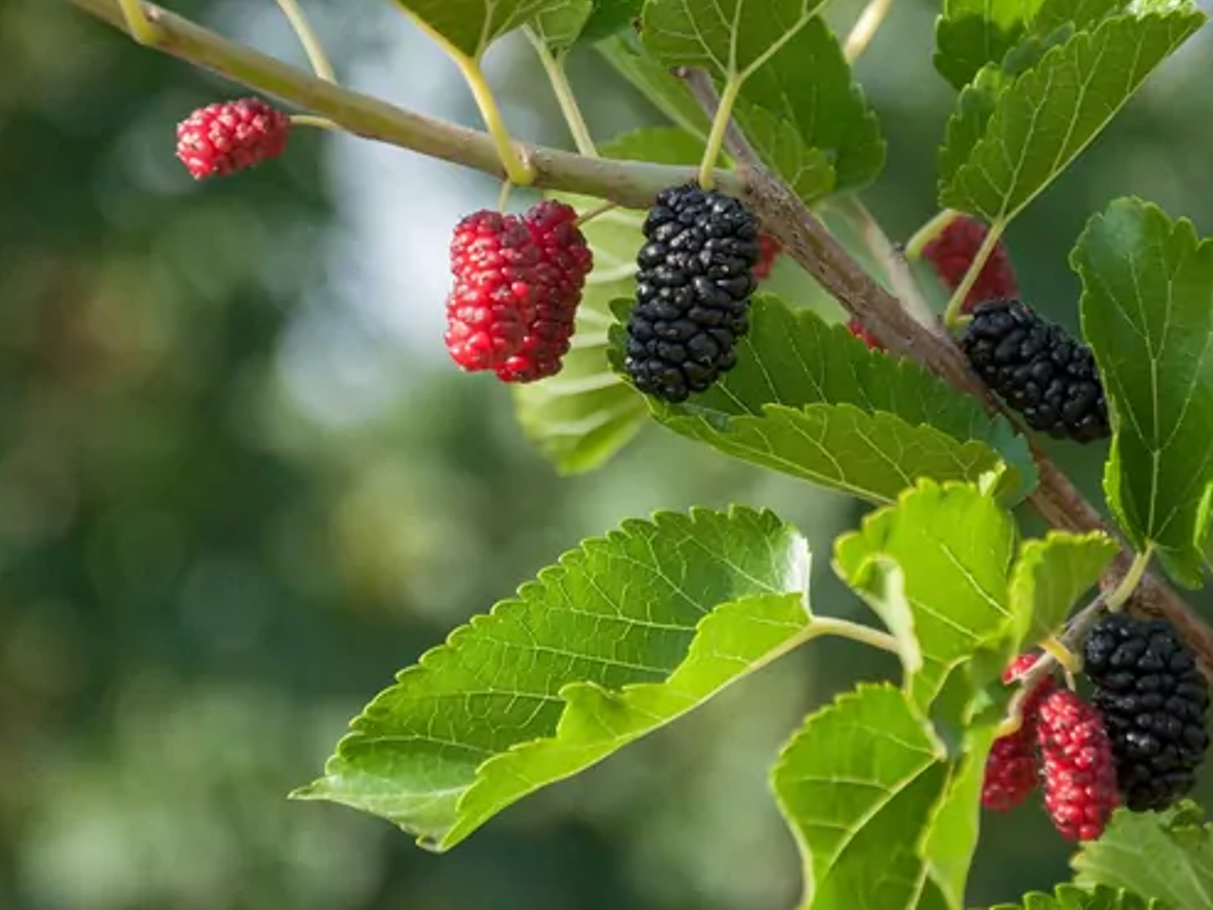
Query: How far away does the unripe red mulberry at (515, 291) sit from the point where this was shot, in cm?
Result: about 32.7 centimetres
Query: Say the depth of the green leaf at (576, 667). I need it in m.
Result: about 0.325 metres
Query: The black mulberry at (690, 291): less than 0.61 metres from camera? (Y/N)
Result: Y
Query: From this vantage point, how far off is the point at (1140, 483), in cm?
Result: about 33.1 centimetres
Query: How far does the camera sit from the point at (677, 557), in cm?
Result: about 33.4 centimetres
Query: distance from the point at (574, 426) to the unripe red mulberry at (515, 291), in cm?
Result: about 12.1 centimetres
